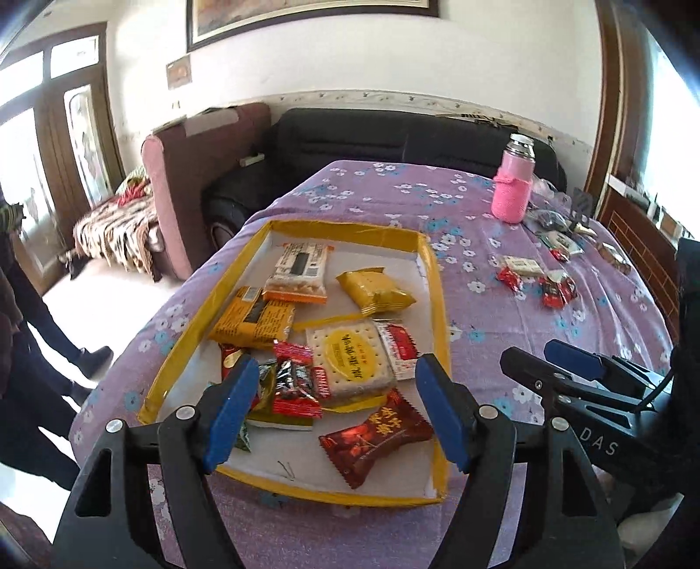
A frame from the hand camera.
[request] Tell me which of pixel <530, 215> and pixel <301, 450> sits nearer to the lens. Answer in JSON.
[reply] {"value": "pixel <301, 450>"}
[request] Where along the depth axis is pixel <171, 212>, counting from the camera? Measure in mm. Roughly is fine. Answer in JSON.
[reply] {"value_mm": 1108}
[request] Which is at less depth: pixel <347, 299> or pixel <351, 102>? Answer in JSON.
[reply] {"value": "pixel <347, 299>"}
